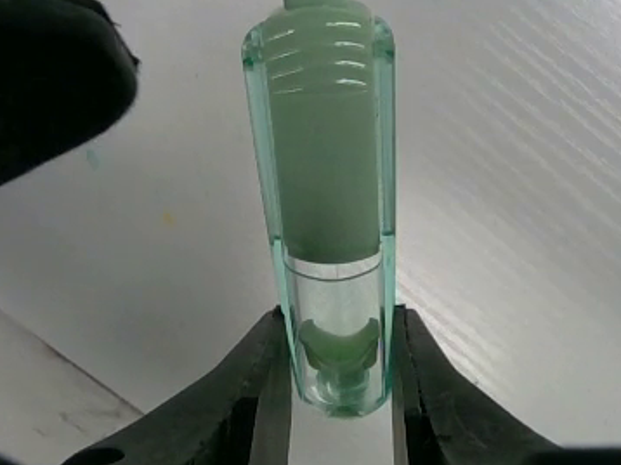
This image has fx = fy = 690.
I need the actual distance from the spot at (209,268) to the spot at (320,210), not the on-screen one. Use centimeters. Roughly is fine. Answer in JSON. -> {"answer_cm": 13}
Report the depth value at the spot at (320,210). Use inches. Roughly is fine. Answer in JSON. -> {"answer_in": 5}
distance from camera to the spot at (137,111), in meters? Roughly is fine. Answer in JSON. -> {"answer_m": 0.24}
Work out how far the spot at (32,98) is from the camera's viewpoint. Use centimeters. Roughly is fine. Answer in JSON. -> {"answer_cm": 6}
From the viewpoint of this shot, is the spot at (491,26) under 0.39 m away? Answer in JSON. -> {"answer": true}
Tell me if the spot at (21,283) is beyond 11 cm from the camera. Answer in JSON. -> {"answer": true}
